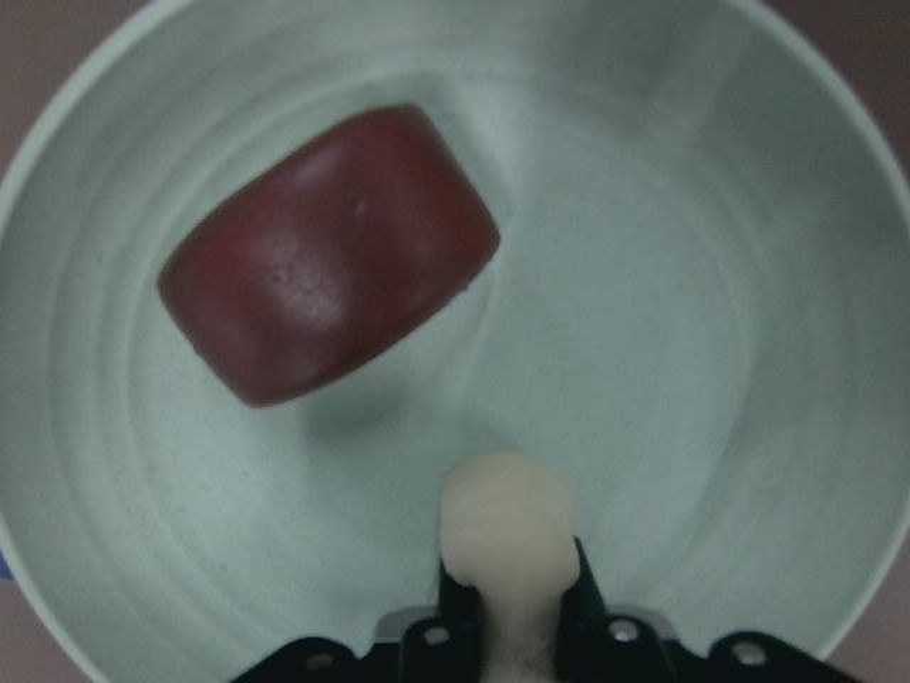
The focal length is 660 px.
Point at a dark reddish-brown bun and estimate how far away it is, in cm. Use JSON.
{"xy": [326, 272], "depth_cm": 10.8}
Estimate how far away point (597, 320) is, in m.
0.152
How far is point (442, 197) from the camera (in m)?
0.113
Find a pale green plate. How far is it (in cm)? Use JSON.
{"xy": [711, 329], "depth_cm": 15.3}
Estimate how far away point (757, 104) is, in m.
0.125
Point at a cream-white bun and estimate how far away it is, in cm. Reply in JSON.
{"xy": [504, 520], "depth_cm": 14.0}
